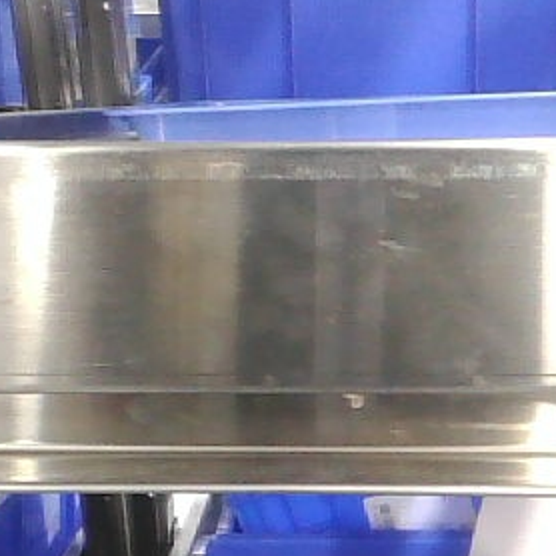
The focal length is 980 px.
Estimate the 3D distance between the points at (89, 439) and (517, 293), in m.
0.142
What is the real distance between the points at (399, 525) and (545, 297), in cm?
68.5
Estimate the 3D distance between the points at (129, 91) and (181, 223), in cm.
83.1
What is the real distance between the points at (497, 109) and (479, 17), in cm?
26.8
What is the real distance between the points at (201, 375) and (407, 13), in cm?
54.1
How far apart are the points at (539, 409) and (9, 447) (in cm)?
16.8
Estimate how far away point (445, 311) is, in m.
0.267
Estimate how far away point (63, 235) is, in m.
0.265
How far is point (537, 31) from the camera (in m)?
0.732
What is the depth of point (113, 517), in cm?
124.7
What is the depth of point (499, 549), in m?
0.862
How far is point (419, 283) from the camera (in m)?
0.265
